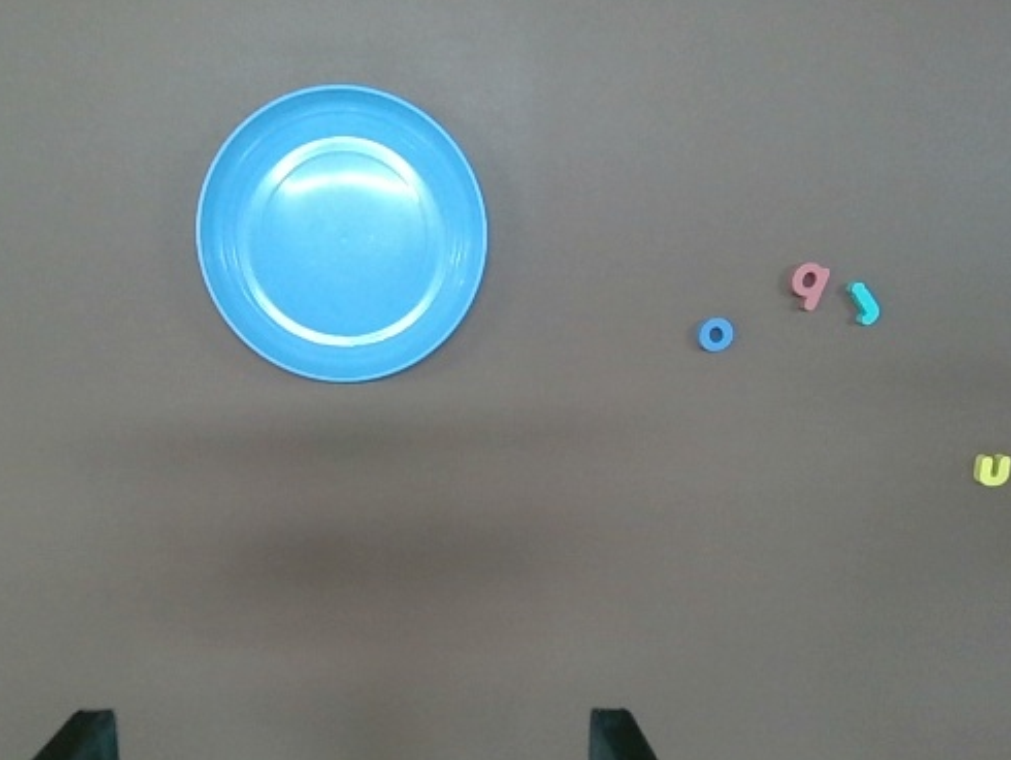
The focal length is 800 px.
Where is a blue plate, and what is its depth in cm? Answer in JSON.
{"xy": [343, 219], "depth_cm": 55.8}
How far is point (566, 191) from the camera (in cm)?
56.6
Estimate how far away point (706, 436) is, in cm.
60.9
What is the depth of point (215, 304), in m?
0.573
